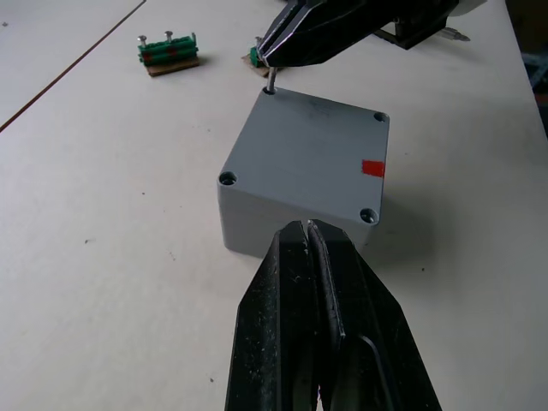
Prompt: In the real world, how wide is the lid at pixel (307, 150)? Roughly is fine.
Response: 69 millimetres

Prompt: How far is the lid at pixel (307, 150) from where the picture was taken? Roughly is fine.
Response: 159 millimetres

Prompt: What's the z-distance of the small screw at pixel (269, 84) from the camera? Roughly is fine.
Response: 179 millimetres

